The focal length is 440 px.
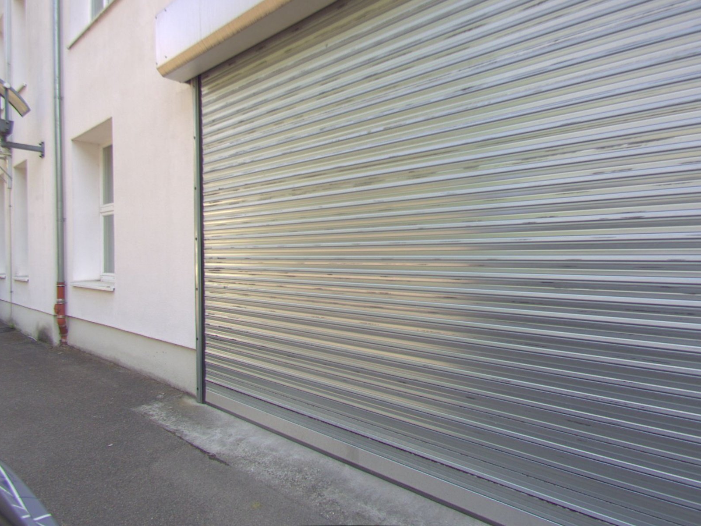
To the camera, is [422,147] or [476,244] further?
[422,147]

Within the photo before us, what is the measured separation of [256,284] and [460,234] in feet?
6.34

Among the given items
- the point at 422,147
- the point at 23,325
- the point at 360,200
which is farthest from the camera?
the point at 23,325

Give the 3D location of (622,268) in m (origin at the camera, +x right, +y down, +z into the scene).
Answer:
(1.24, 0.02, 1.98)

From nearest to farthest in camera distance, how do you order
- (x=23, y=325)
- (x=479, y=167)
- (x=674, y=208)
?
(x=674, y=208) < (x=479, y=167) < (x=23, y=325)

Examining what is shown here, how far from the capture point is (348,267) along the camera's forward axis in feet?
10.1

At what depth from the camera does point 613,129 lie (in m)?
1.96

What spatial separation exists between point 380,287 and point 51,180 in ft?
23.2

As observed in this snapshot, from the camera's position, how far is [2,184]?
10597mm

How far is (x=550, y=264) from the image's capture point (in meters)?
2.16

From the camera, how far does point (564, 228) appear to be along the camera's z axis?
6.99 ft

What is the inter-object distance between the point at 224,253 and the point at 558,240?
295 centimetres

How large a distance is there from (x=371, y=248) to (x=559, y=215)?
1.19 m

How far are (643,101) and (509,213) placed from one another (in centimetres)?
73

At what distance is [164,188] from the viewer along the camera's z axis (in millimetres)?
4849

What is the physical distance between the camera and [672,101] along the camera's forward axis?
182cm

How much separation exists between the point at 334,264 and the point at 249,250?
1.04m

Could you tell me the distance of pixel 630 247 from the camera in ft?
6.38

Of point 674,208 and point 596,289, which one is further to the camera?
point 596,289

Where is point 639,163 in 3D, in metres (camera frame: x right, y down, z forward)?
(1.27, -0.42, 1.90)

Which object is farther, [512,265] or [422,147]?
[422,147]

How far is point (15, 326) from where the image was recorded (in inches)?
359

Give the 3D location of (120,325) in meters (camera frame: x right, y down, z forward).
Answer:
(-3.00, 0.79, 5.73)
